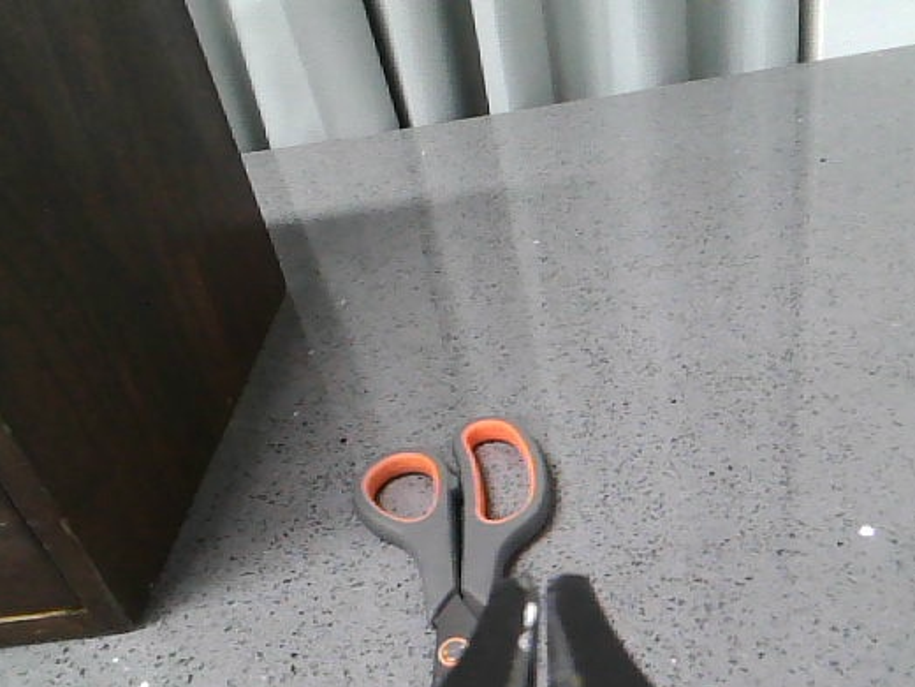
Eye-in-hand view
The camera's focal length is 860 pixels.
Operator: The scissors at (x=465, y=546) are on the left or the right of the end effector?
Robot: left
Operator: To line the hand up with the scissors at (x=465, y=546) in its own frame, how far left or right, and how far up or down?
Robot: 25 millimetres left, then 86 millimetres down
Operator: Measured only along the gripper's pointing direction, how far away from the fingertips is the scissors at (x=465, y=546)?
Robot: around 175 millimetres
